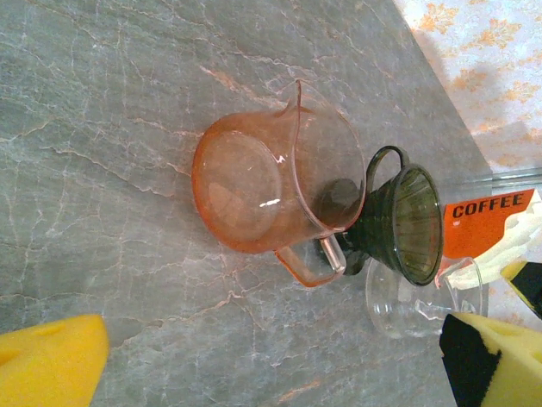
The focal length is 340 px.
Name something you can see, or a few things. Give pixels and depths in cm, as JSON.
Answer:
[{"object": "dripper", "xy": [410, 223], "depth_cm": 33.3}, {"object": "orange jug", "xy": [264, 178], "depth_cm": 23.7}]

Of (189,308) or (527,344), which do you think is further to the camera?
(189,308)

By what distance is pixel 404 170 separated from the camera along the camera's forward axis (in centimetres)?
28.0

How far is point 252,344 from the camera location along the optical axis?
260mm

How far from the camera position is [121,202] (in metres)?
0.200

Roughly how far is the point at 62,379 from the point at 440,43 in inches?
25.23

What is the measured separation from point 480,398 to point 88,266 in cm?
18.3

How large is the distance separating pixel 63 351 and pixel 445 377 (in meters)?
0.586

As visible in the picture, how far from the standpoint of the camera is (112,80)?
0.661 ft

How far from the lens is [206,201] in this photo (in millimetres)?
229

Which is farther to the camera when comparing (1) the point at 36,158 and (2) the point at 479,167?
(2) the point at 479,167

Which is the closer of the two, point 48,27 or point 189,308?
point 48,27

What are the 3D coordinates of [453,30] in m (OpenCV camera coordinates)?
(0.281, -0.265, 0.520)

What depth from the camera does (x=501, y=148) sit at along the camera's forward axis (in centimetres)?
73.9

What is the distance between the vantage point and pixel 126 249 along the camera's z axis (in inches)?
7.84

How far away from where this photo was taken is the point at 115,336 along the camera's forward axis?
19.1 cm

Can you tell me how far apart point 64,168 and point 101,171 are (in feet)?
0.062

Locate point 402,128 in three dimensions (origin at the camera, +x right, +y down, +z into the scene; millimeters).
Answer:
(186, -106, 478)
